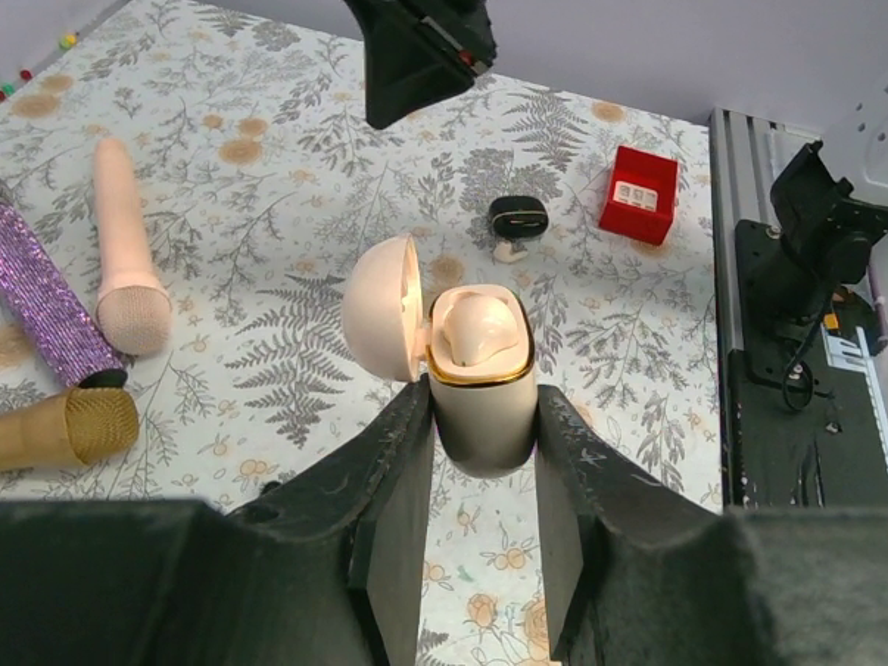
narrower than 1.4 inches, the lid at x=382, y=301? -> yep
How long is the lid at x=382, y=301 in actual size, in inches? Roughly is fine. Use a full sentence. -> The longest visible dimension of the lid at x=382, y=301 is 1 inch.
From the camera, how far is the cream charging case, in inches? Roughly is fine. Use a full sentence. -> The estimated depth of the cream charging case from the camera is 5 inches.
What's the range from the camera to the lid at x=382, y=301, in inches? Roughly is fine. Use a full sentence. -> The lid at x=382, y=301 sits 5 inches from the camera.
